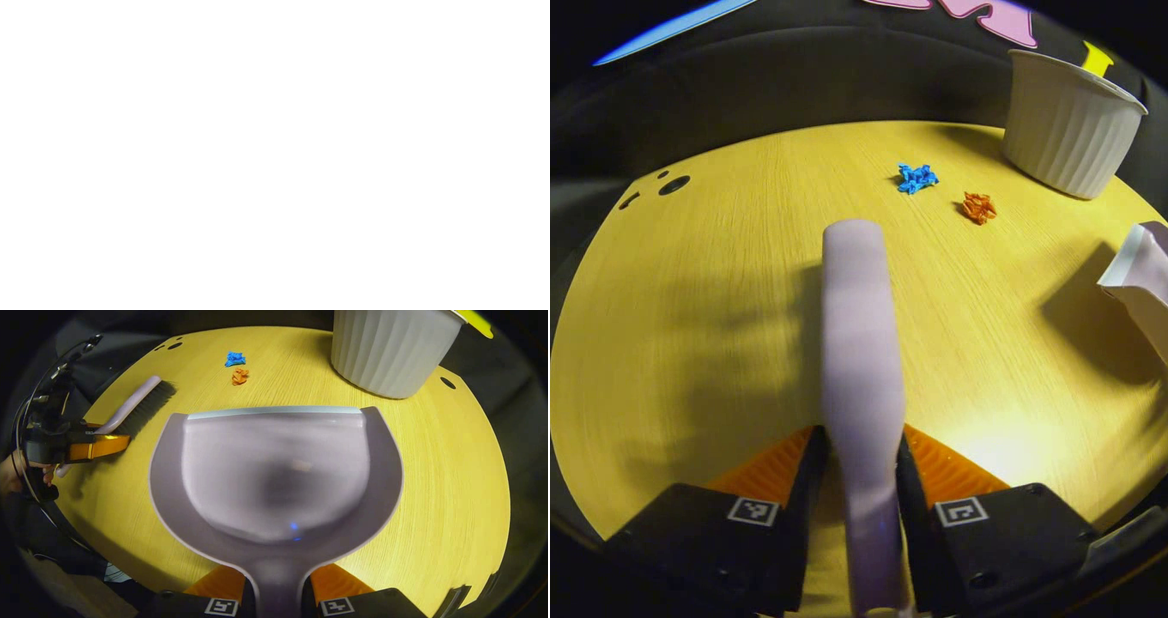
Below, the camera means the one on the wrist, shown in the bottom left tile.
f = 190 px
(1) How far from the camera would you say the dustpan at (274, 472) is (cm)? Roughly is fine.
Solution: 17 cm from the camera.
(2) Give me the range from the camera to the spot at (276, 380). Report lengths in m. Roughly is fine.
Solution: The spot at (276, 380) sits about 0.29 m away.
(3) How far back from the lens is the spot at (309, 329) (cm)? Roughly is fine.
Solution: Approximately 42 cm.
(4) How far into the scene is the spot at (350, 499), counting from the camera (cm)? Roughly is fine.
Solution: It's 15 cm away.
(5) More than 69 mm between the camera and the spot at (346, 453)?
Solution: Yes
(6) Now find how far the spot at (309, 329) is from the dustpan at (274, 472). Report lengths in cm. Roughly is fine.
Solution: About 55 cm, straight-line.
